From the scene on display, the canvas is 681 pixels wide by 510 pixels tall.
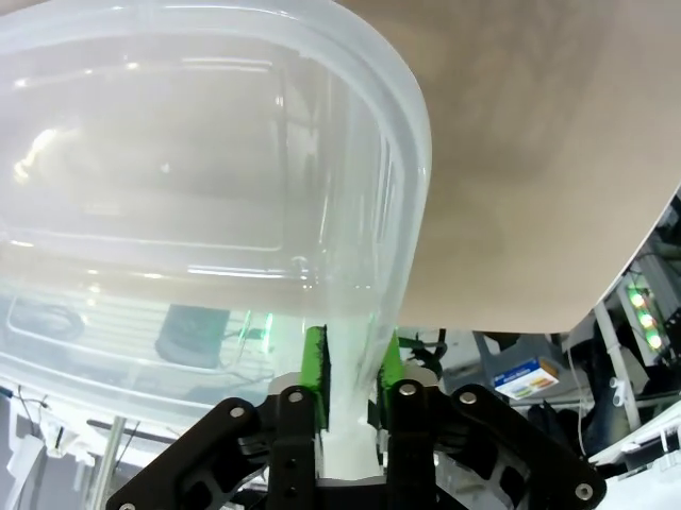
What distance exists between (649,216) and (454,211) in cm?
13.3

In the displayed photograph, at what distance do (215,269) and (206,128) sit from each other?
0.094 m

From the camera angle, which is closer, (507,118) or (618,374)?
(507,118)

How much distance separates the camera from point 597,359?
1.737 m

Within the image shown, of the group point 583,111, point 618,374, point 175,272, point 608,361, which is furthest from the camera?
point 608,361

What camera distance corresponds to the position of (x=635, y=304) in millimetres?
1452

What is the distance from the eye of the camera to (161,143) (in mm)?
171

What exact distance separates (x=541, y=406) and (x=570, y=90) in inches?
92.77

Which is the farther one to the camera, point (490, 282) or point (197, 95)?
point (490, 282)

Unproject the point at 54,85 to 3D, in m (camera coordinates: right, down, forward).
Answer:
(-0.145, -0.090, 0.142)

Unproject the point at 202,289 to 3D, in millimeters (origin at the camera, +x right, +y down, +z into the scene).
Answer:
(-89, 17, 238)

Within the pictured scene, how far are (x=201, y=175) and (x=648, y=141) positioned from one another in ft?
0.775

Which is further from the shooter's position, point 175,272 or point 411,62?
point 175,272

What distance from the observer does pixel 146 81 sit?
147 mm

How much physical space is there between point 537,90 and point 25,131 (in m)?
0.269

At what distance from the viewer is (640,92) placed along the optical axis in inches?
5.19

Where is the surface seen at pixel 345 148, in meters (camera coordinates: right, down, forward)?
(0.002, -0.052, 0.171)

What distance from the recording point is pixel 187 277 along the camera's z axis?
23.5cm

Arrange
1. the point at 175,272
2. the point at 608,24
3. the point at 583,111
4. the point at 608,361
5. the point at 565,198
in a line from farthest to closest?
the point at 608,361 > the point at 175,272 > the point at 565,198 > the point at 583,111 > the point at 608,24

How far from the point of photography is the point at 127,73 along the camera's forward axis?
0.469 ft

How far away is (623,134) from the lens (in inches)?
5.91

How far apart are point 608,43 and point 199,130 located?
19.2cm

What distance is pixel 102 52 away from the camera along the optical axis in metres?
0.134
